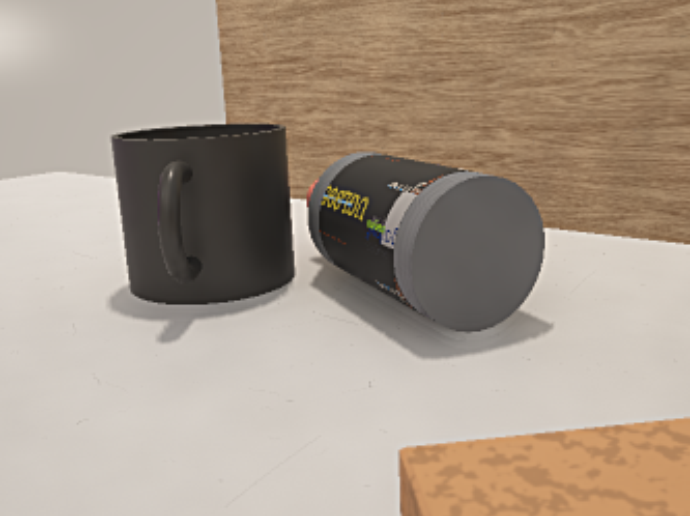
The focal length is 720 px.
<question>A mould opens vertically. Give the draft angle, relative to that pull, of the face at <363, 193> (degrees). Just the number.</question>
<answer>39</answer>
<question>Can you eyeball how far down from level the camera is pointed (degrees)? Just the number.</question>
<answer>15</answer>
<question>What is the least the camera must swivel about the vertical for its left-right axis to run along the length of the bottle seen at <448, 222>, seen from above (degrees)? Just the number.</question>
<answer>66</answer>
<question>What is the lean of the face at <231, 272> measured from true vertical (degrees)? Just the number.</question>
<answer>0</answer>
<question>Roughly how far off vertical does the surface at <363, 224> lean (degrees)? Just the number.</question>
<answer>16</answer>
